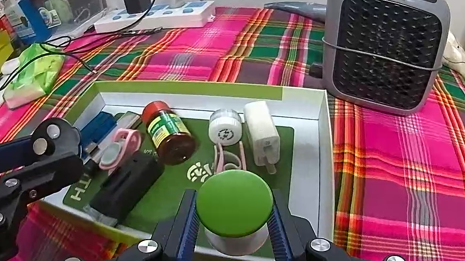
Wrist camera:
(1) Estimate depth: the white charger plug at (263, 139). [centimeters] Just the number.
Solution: 17.7
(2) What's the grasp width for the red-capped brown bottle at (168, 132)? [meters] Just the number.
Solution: 0.029
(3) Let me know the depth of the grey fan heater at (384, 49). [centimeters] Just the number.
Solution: 18.3
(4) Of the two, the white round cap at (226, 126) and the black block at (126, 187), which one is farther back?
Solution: white round cap
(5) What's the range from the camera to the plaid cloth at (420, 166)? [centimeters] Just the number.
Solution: 18.1
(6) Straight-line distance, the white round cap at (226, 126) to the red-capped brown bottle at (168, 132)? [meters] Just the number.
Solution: 0.045
